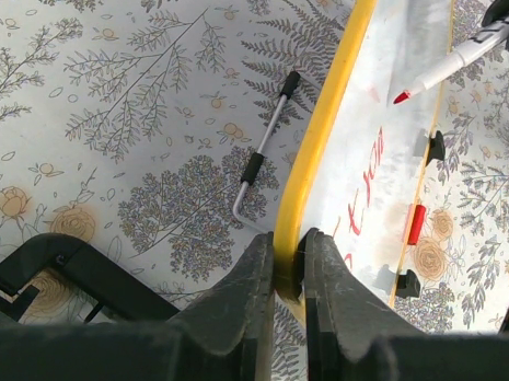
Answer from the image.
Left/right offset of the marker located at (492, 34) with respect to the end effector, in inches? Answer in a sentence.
Lining my fingers up with the marker located at (492, 34) takes a sideways move of 3.4 in right.
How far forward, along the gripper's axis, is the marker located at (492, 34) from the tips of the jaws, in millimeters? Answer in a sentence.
For the fingertips to be even with the marker located at (492, 34), the arm must advance 107 mm.
